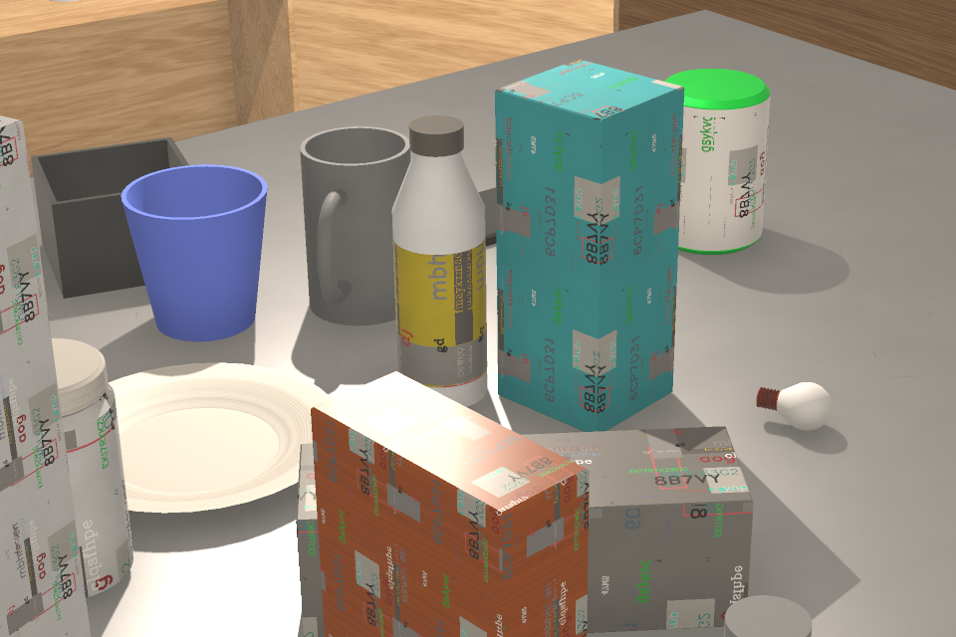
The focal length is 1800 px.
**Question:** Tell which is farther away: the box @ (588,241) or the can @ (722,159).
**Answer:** can

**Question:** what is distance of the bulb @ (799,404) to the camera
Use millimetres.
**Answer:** 991

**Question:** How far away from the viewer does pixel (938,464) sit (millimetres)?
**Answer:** 971

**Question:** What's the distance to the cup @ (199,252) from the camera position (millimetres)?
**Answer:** 1078

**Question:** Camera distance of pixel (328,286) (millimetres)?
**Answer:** 1083

